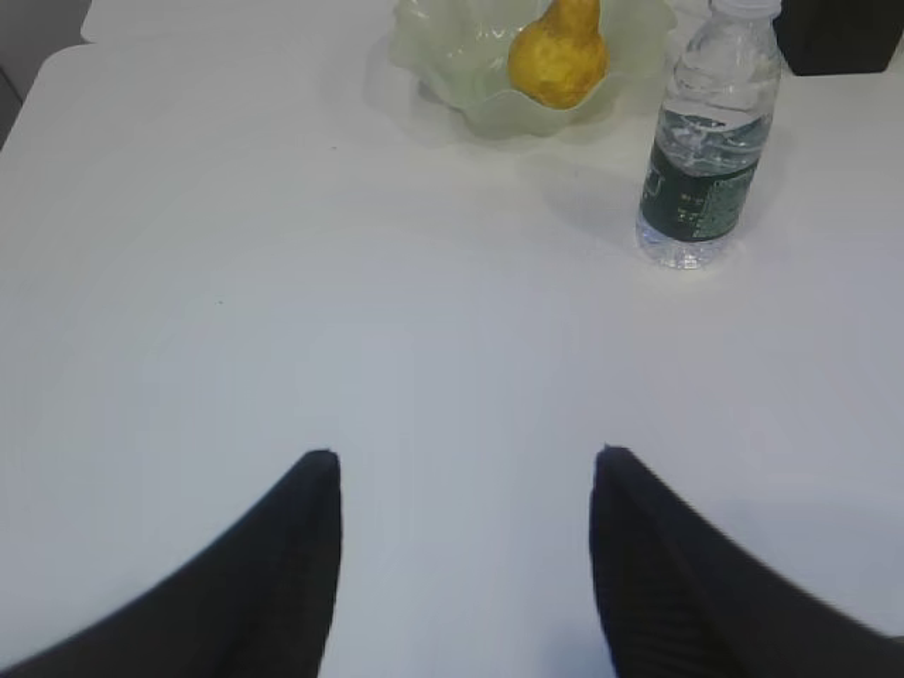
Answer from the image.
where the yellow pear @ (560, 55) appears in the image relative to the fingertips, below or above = Above
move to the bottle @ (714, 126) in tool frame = Right 12.8 centimetres, up 3.6 centimetres and forward 26.2 centimetres
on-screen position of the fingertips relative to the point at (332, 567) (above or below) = Above
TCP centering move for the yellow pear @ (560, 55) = Right 7.1 centimetres and up 6.8 centimetres
